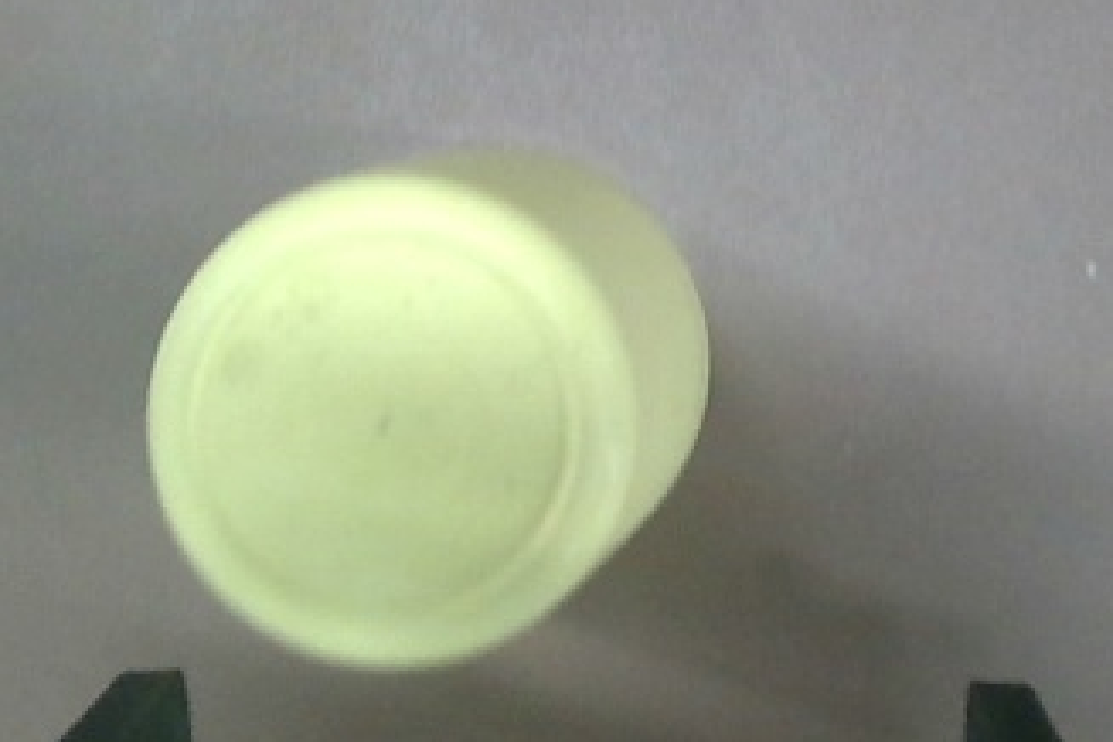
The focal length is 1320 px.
the yellow cup at (423, 410) breadth - 2.2 inches
